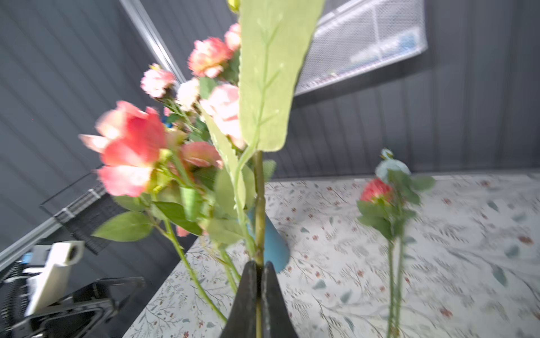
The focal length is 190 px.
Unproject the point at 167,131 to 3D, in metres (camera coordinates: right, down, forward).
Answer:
(-0.091, -0.030, 0.187)

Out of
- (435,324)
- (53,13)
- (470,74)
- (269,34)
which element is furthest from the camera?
(53,13)

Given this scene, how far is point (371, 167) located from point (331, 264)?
0.352 m

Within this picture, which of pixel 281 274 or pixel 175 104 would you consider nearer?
pixel 175 104

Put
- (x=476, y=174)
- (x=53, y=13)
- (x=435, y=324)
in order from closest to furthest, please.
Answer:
(x=435, y=324) → (x=476, y=174) → (x=53, y=13)

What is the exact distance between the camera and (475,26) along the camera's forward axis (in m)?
0.369

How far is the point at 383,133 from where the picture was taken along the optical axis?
567 millimetres

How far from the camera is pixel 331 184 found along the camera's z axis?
0.691m

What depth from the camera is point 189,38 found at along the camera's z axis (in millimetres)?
700

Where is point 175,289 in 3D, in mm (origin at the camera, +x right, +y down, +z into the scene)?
(-284, 396, 640)

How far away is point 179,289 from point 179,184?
0.606 metres

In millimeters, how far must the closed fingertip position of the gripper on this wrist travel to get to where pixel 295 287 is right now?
452

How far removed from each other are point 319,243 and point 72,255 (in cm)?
52.1

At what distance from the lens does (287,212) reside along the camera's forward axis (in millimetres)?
685

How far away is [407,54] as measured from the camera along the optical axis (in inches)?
13.58

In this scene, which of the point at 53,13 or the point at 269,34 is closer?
the point at 269,34

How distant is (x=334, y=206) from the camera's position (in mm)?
606

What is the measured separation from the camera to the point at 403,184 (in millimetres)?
487

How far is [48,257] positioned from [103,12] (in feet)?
2.545

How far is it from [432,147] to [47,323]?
820mm

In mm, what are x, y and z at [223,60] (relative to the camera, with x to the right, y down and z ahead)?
(-59, -156, 305)

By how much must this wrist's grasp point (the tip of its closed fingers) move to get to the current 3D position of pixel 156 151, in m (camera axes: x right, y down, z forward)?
(-0.096, -0.062, 0.083)

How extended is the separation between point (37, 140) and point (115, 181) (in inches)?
23.46

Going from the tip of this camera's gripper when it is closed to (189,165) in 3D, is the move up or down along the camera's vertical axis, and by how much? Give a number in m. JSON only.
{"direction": "up", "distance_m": 0.049}

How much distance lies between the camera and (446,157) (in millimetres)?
523

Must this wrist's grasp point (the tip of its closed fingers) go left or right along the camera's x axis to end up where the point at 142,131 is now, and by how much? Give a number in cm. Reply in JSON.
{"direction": "left", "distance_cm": 10.3}

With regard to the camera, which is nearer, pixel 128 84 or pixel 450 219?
pixel 450 219
